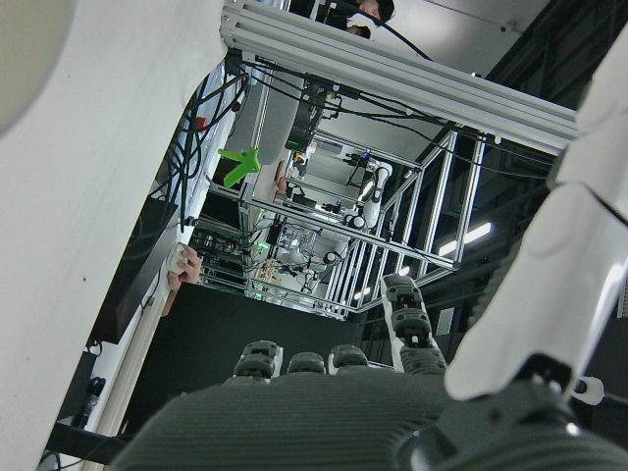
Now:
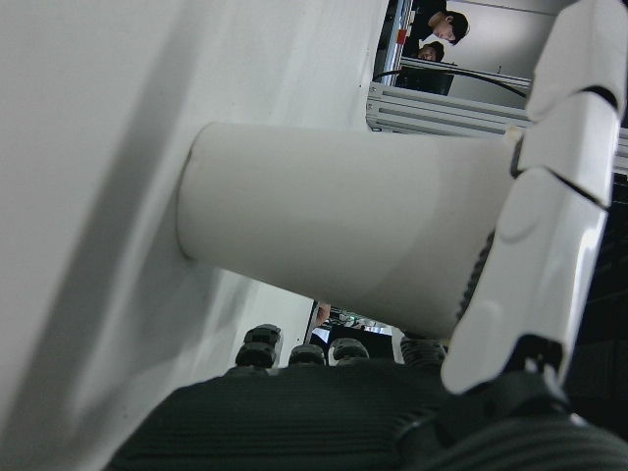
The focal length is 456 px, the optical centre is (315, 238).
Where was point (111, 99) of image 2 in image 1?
out of view
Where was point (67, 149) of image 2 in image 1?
out of view
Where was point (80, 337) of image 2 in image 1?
out of view
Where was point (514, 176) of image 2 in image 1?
on the gripper
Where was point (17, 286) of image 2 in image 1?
out of view
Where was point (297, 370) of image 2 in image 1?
on the gripper
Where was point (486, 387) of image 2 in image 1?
on the gripper
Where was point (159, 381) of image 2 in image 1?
out of view
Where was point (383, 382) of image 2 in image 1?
on the gripper
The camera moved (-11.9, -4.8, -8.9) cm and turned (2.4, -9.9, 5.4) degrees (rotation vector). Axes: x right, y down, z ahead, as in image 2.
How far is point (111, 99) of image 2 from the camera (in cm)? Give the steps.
Same point in image 1: out of view, so can't triangulate
Depth by eye ≈ 11.1 cm
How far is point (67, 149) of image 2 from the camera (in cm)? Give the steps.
Same point in image 1: out of view, so can't triangulate
Depth by eye ≈ 10.0 cm
